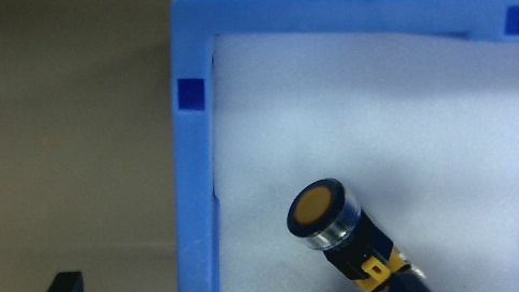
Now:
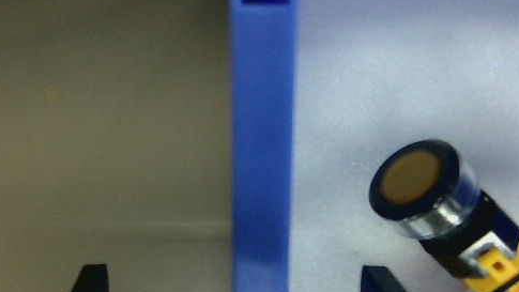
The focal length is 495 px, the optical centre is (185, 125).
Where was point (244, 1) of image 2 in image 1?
[179, 107]
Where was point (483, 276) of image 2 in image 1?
[367, 277]
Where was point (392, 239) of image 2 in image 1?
[307, 251]
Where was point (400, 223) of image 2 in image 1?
[307, 238]
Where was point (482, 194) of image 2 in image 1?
[362, 216]
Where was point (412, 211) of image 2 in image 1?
[313, 229]
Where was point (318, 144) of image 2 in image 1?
[252, 181]
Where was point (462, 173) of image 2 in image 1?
[347, 202]
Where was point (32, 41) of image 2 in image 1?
[33, 100]
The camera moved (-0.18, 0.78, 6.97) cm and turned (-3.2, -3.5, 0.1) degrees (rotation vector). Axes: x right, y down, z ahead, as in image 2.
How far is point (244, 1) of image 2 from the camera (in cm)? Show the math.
Same point in image 1: (179, 107)
Lens distortion: small
Without the rotation = (179, 107) rotated by (3.2, 3.5, -0.1) degrees = (209, 79)
Shift in y = 79 − 1 = 78 px
Pixels from centre = 79 − 125 = -46 px
Depth = (focal length × move down − pixels from centre × move ahead) / shift = (495 × 0.78 − (-46) × 6.97) / 78 = (386.1 − (-320.62)) / 78 = 706.72 / 78 = 9.1 cm
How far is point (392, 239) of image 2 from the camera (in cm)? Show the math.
Same point in image 1: (307, 251)
Lens distortion: small
Without the rotation = (307, 251) rotated by (3.2, 3.5, -0.1) degrees = (338, 224)
Shift in x = 338 − 392 = -54 px
Pixels from centre = 338 − 185 = 153 px
Depth = (focal length × move right − pixels from centre × move ahead) / shift = (495 × (-0.18) − 153 × 6.97) / (-54) = (-89.1 − 1066.41) / (-54) = -1155.51 / (-54) = 21.4 cm
